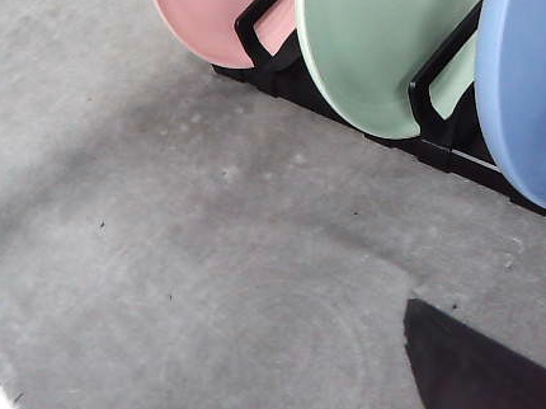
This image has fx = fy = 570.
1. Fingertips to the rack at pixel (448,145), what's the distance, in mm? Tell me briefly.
338 millimeters away.
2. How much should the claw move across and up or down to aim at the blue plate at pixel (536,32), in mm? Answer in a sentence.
It needs 190 millimeters right and 34 millimeters up.
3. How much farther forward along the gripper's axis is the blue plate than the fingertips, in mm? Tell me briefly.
Around 228 millimeters to go.
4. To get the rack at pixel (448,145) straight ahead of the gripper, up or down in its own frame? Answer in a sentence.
Shift down.
